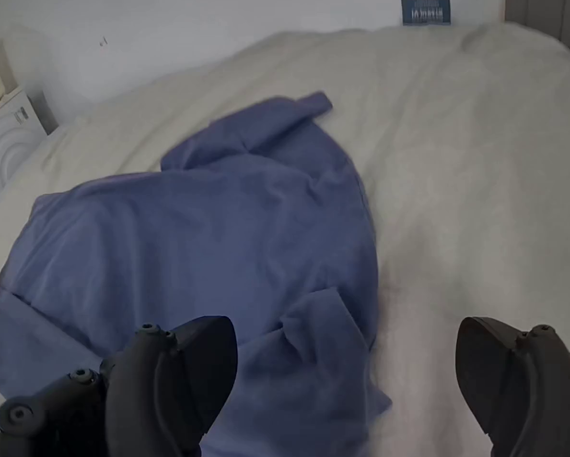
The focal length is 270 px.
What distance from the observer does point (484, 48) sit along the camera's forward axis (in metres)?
0.35

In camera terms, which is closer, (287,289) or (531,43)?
(287,289)

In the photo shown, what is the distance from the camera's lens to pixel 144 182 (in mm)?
290

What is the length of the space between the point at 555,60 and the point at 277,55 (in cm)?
64.1

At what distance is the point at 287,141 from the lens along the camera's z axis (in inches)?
11.20

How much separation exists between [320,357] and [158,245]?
0.18m

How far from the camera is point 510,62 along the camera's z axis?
0.943ft

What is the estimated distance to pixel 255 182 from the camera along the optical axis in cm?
24.8

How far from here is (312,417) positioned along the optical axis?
0.13 meters

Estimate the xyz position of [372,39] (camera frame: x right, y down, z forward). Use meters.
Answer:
(0.199, -0.472, 0.544)

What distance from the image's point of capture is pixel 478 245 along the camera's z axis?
15.8 centimetres

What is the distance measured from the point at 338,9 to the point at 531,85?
0.71 m

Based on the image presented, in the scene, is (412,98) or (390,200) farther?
(412,98)

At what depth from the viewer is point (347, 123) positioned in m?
0.29

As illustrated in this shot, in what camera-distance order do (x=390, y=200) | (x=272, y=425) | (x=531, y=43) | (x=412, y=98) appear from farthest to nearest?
(x=531, y=43) > (x=412, y=98) > (x=390, y=200) > (x=272, y=425)

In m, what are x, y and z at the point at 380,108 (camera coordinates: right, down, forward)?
(0.111, -0.145, 0.291)

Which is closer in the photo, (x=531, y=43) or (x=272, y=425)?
(x=272, y=425)

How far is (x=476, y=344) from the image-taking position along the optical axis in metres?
0.08

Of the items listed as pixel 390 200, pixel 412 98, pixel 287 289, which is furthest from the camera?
pixel 412 98

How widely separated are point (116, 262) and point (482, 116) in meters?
0.42

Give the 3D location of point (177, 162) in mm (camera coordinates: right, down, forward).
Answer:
(-127, -72, 299)

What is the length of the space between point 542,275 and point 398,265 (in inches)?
4.18

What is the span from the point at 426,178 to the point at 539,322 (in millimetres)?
144
